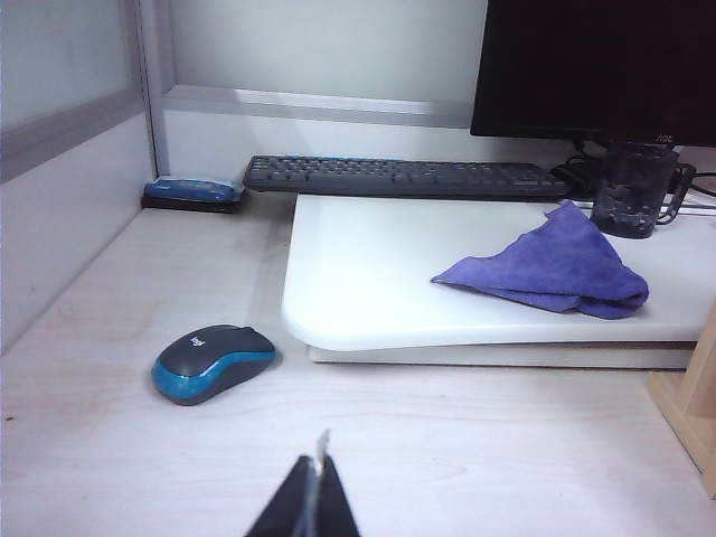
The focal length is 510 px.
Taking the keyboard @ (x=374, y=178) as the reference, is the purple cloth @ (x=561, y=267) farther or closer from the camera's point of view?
closer
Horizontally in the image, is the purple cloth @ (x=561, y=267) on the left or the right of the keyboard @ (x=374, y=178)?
right
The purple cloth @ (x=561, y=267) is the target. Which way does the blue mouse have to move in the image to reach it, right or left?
right
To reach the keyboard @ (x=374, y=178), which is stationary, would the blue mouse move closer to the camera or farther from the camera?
farther
